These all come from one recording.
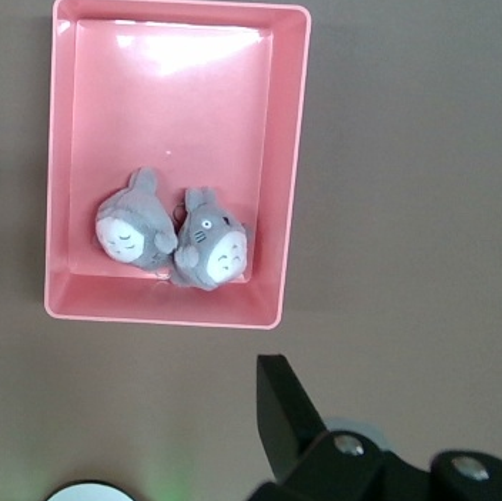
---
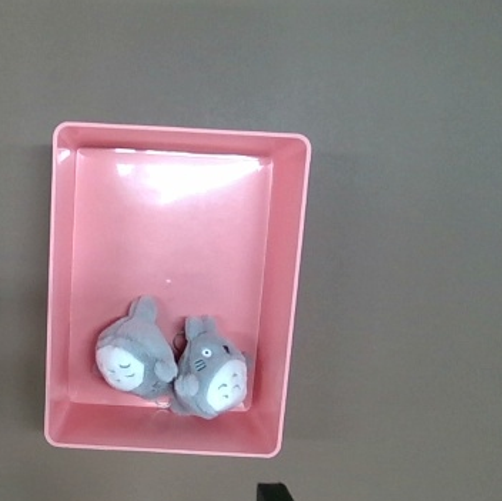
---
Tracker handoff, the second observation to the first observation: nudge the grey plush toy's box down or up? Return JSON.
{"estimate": "up"}
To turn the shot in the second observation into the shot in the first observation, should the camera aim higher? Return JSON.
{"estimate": "no"}
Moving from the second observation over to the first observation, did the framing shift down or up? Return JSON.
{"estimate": "down"}
